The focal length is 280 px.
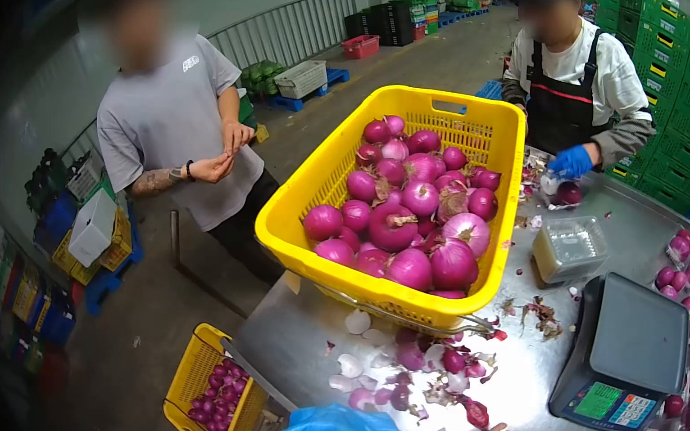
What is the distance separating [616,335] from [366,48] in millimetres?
5517

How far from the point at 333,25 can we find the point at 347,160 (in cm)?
623.3

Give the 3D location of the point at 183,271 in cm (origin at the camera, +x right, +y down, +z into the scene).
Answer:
(-59.0, 19.2, 85.7)

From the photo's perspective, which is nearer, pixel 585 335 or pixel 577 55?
pixel 585 335

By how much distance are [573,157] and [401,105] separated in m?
0.532

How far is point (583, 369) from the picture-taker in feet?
1.076

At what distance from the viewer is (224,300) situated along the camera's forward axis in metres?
0.899

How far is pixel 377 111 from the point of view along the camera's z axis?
74.5cm

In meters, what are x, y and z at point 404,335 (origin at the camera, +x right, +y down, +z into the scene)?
(0.130, 0.275, 0.577)

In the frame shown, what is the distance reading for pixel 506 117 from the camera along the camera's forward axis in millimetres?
592

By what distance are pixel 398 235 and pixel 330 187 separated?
20.7cm

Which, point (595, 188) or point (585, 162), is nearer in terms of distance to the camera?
point (585, 162)

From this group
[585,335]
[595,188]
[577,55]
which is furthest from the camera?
[595,188]

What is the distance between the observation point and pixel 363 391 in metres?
0.512

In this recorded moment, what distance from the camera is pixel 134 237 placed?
221.4 cm

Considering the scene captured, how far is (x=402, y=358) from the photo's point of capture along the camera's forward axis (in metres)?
0.535

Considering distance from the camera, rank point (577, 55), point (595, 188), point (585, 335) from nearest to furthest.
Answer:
point (585, 335)
point (577, 55)
point (595, 188)

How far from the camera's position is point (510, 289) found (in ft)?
1.897

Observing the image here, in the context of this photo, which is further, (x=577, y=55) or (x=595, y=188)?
(x=595, y=188)

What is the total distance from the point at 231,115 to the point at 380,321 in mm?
779

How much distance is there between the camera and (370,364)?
1.794 feet

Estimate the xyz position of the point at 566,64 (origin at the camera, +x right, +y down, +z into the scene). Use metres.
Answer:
(0.655, -0.482, 0.548)

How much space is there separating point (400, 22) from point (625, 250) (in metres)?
6.385
